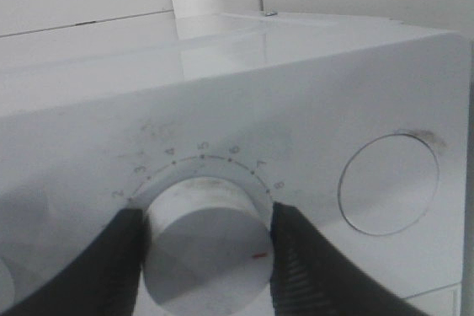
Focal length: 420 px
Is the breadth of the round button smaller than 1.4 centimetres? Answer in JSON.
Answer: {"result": false}
